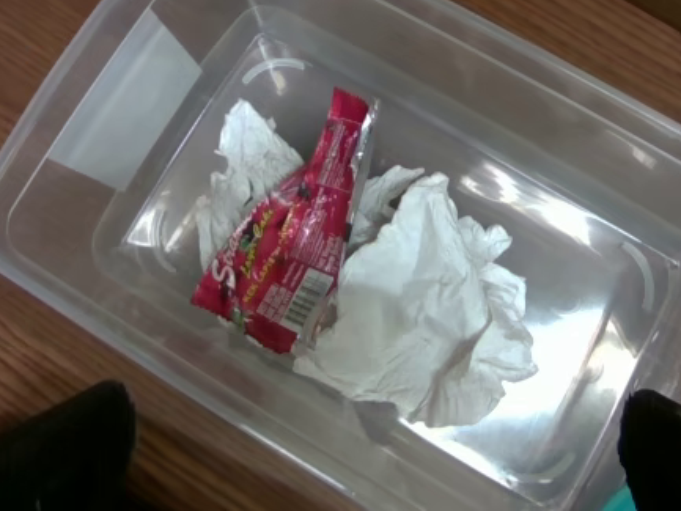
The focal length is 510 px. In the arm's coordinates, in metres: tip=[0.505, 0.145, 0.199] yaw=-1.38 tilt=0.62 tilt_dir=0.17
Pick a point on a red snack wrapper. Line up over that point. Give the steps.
Red snack wrapper: pixel (268, 285)
Where the gripper would land: (372, 350)
Gap right in the image: about -0.054 m
Gap up in the image: about 0.033 m
Image right, in the arm's axes = (cos(yaw), sin(yaw)) = (cos(-1.38), sin(-1.38)) = (0.190, -0.982)
Image up, in the arm's axes = (-sin(yaw), cos(yaw)) = (0.982, 0.190)
Move = gap right * image right + gap up * image up = -0.054 * (0.190, -0.982) + 0.033 * (0.982, 0.190) = (0.022, 0.059) m
Target = tip + move = (0.505, 0.145) + (0.022, 0.059) = (0.527, 0.204) m
Distance to move = sqrt(0.022^2 + 0.059^2) = 0.063 m
Lined up to begin with (within 0.02 m)? 0.063 >= 0.02, so no
